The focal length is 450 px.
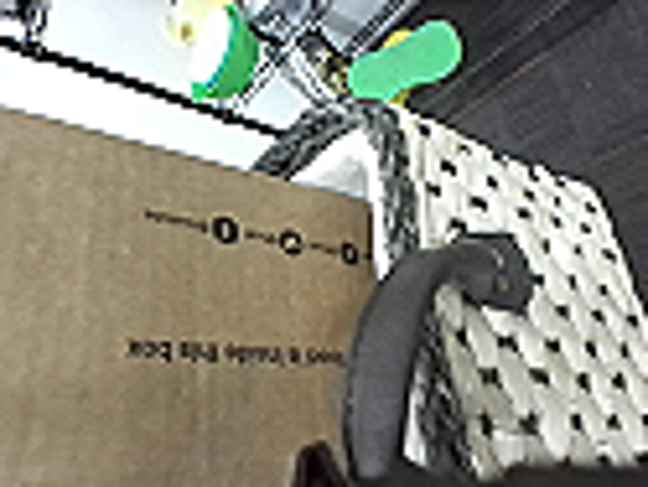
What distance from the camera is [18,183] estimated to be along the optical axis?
0.569 feet

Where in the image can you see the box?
[80,282]

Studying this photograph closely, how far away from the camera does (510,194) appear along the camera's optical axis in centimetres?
30.4

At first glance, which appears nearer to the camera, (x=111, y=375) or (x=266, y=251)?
(x=111, y=375)

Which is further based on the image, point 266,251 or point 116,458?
point 266,251

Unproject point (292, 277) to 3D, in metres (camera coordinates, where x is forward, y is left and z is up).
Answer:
(0.241, 0.017, -0.018)

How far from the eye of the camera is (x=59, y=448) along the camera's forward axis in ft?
0.50

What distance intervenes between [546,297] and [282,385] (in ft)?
0.56

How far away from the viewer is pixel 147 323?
0.614 feet

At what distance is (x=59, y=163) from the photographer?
186 mm

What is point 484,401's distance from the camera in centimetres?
21.8

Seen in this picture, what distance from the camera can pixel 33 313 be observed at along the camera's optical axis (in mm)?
162

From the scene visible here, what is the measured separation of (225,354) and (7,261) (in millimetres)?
98

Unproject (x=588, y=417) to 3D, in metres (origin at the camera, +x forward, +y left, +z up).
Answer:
(0.263, -0.143, -0.095)

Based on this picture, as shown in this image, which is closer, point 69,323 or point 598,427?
point 69,323

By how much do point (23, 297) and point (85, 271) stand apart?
2.5 cm

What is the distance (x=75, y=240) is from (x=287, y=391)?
11.8 centimetres

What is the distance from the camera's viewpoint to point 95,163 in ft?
0.64
